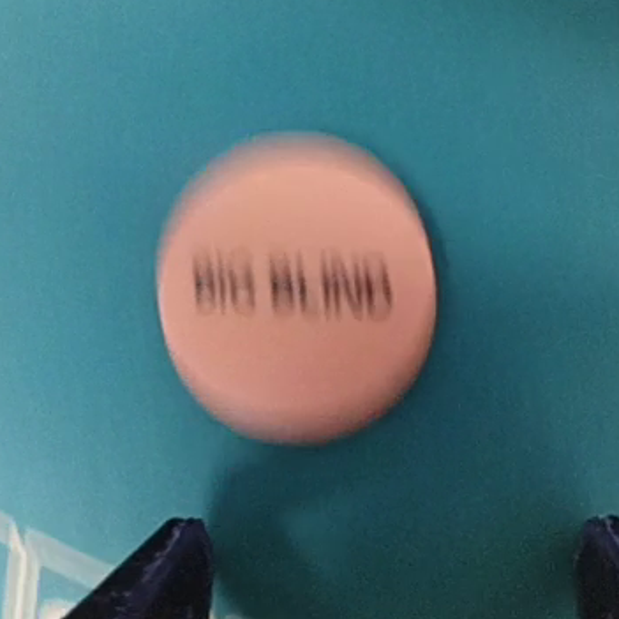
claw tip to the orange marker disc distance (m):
0.05
